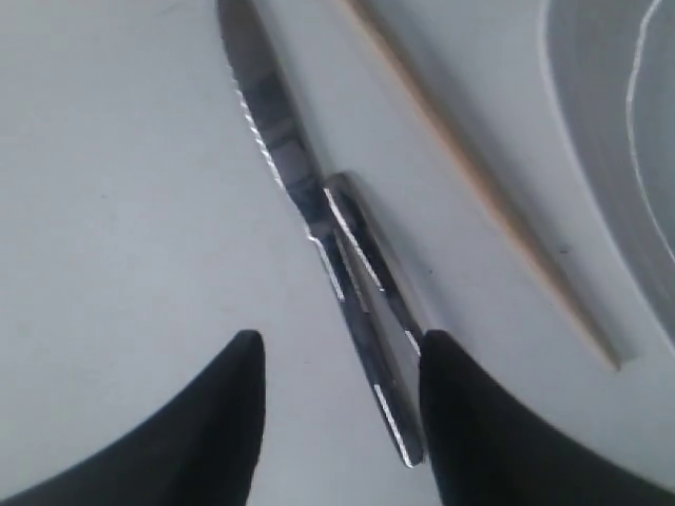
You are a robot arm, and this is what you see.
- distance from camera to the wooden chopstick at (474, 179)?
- 19.9 cm
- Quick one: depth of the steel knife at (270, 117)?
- 19.7 cm
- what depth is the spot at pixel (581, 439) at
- 21.6 cm
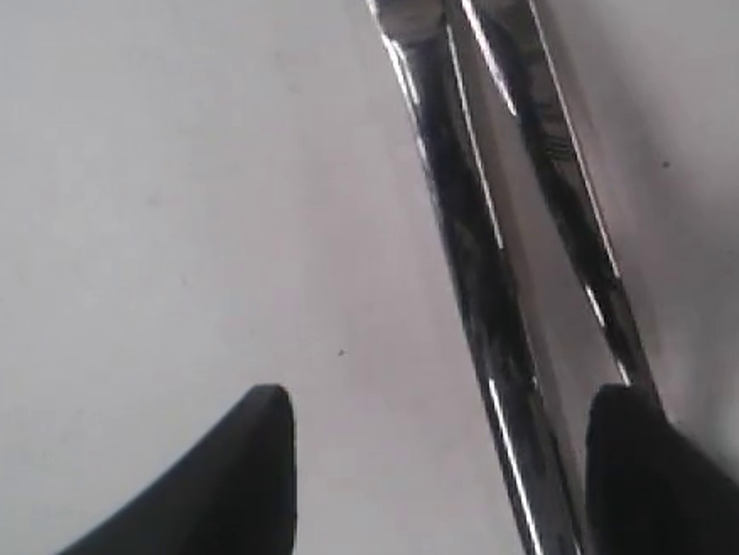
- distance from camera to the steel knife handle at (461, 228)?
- 13.5 cm
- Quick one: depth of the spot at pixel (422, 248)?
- 13.7 cm
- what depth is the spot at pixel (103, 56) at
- 13.0 cm
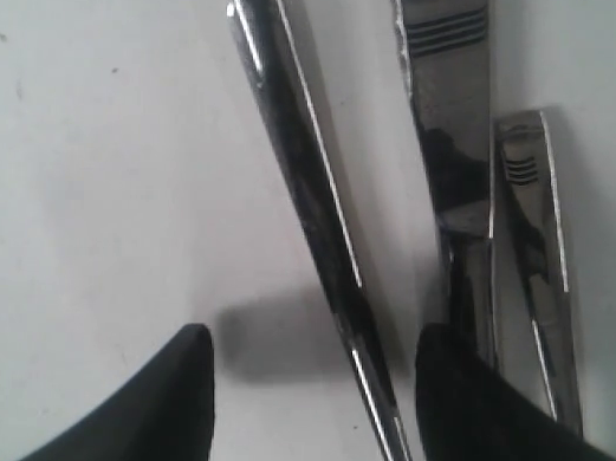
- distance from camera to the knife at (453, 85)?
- 10.3 cm
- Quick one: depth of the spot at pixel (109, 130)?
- 10.6 cm
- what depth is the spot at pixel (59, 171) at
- 10.8 cm
